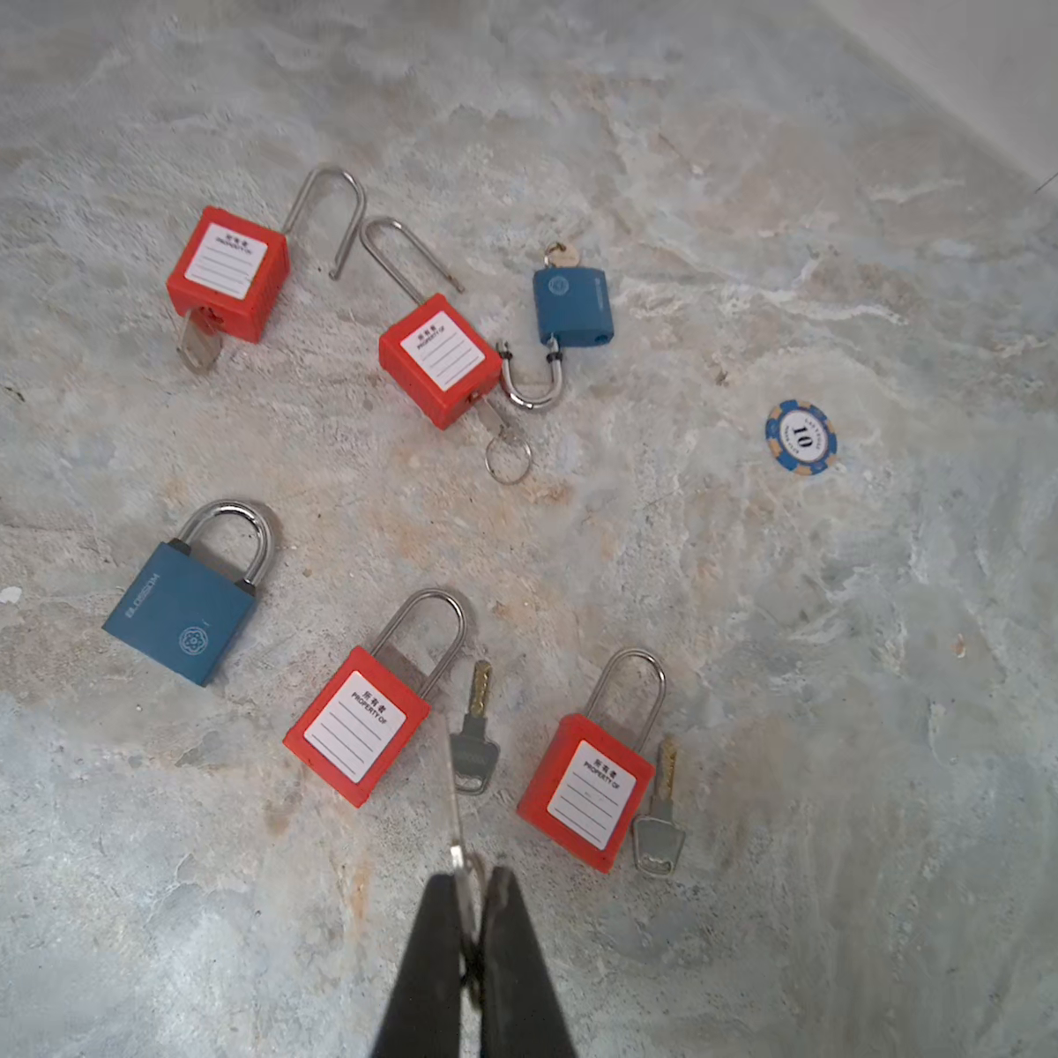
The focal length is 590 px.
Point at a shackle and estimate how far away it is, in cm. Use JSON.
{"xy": [630, 651], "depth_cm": 27.2}
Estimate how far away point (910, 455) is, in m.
0.329
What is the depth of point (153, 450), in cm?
26.4
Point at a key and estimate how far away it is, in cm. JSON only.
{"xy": [472, 751], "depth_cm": 25.4}
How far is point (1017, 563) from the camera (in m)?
0.324
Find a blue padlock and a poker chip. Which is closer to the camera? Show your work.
Blue padlock: at (183, 611), depth ≈ 23.5 cm
Poker chip: at (800, 431), depth ≈ 31.8 cm
Depths: 23.5 < 31.8
Closer to the camera: blue padlock
